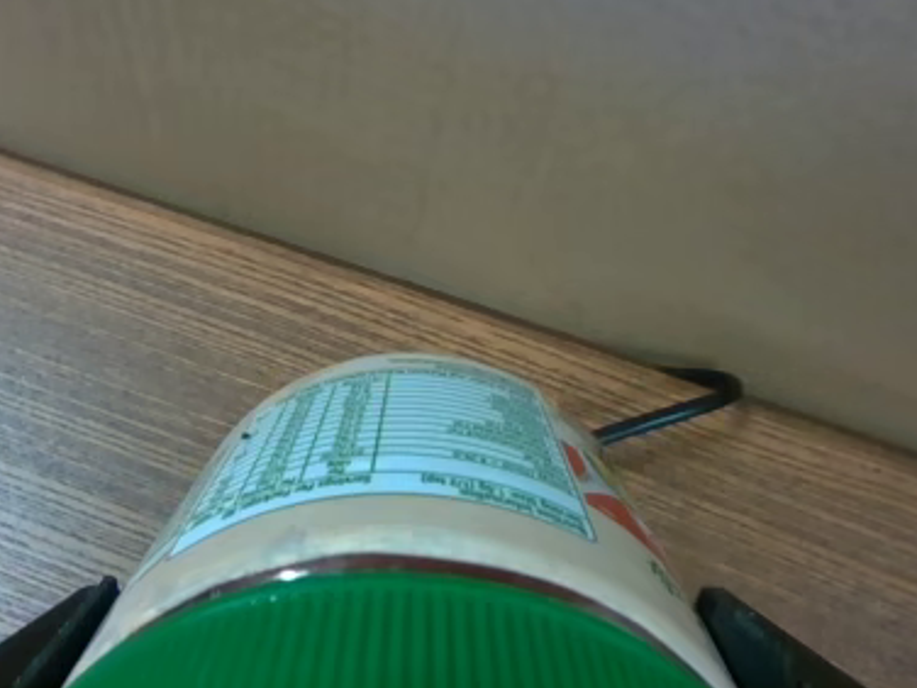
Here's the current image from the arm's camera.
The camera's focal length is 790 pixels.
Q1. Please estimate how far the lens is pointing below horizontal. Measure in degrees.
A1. 63

